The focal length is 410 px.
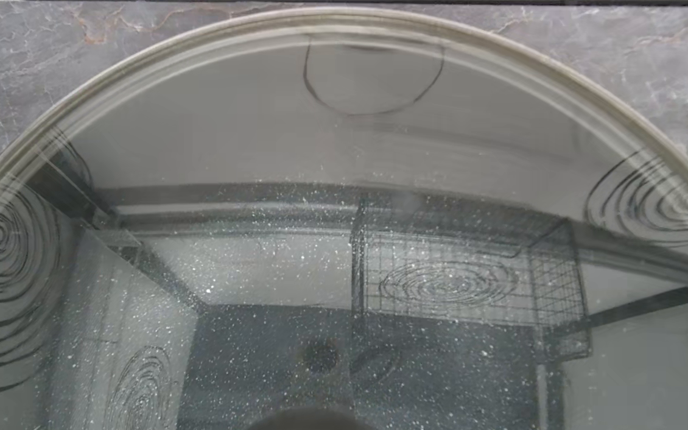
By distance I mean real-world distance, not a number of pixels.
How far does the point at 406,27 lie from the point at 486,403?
16.7cm

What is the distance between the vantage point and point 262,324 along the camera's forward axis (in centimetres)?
21.4

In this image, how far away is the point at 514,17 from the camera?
10.39 inches

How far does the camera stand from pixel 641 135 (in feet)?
0.486

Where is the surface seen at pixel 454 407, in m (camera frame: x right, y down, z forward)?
(0.055, 0.093, 0.207)

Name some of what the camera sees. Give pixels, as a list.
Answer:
- glass pot lid [343, 229]

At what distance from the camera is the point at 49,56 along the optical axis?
0.248 meters

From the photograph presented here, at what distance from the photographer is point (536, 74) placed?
0.503 feet

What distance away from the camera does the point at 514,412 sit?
0.207 m

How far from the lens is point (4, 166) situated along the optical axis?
129 mm

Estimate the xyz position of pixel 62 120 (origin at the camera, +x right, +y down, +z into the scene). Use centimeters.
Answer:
(-10.6, -3.3, 14.5)

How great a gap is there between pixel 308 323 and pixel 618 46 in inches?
8.86

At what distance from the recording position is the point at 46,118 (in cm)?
14.2

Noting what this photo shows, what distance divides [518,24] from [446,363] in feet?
0.609

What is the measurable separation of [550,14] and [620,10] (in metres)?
0.038
